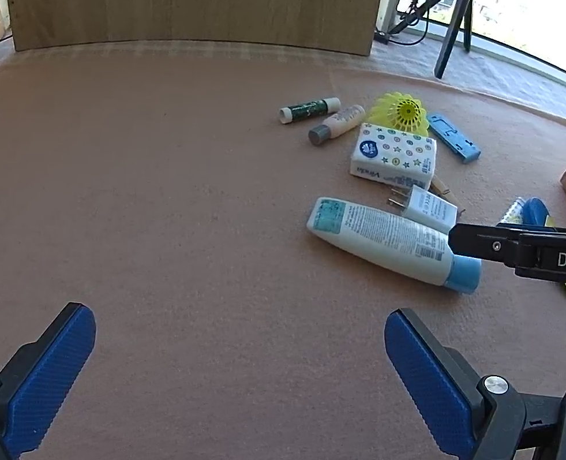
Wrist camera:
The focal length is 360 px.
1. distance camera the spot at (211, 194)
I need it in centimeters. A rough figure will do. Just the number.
29
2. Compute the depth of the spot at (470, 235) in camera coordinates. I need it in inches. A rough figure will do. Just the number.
7
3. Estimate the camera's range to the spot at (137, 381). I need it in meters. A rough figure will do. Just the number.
0.20
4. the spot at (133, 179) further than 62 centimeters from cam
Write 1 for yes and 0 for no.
0
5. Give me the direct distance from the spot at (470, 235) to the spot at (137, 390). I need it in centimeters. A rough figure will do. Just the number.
22
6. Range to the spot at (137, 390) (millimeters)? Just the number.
192
